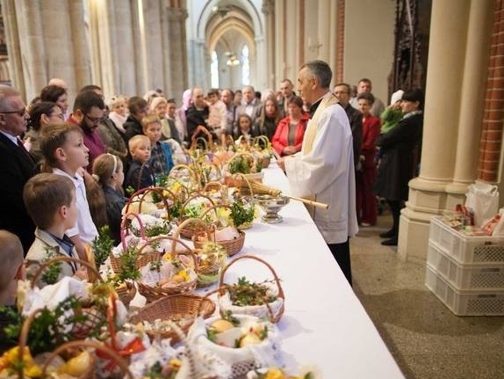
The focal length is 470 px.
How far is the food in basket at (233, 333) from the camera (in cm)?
167.5
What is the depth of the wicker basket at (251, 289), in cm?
187.8
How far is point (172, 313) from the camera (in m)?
2.061
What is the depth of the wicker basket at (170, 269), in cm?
217.6
